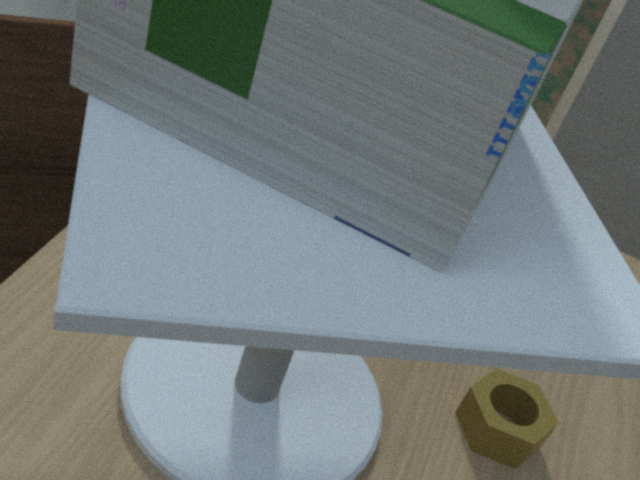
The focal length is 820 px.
point (153, 16) vs the nut seen at (516, 407) nearer: point (153, 16)
greater camera distance (point (192, 425), point (365, 104)): point (192, 425)
point (231, 447) distance from lens: 33.8 cm
lens-to-point (374, 142) distance: 21.7 cm
which farther point (637, 262) vs point (631, 364): point (637, 262)
point (631, 364) to the nut seen at (516, 407) dist: 18.2 cm
